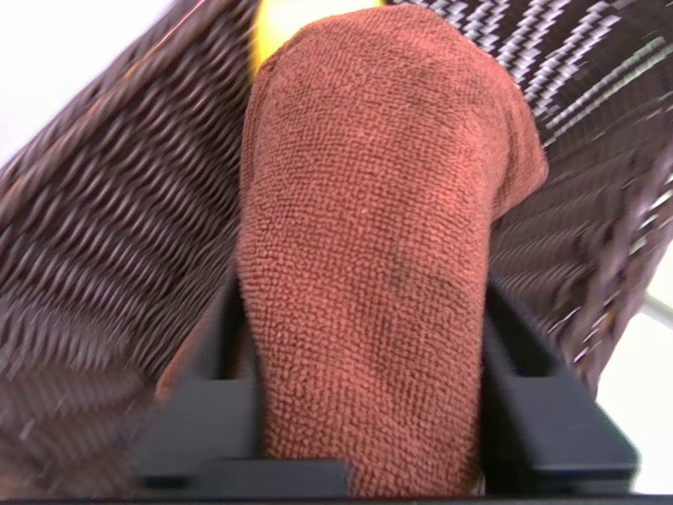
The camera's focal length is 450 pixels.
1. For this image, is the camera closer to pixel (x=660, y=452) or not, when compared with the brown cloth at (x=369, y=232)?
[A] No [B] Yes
[A]
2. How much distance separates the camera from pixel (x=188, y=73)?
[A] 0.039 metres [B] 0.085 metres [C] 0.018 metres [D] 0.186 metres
[D]
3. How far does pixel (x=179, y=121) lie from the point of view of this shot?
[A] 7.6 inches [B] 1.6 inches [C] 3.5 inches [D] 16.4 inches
[A]
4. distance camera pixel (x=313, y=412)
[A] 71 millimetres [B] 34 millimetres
[A]
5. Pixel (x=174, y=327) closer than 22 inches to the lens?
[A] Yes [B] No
[A]
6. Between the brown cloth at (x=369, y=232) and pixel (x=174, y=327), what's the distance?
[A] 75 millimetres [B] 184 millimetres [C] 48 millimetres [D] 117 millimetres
[B]
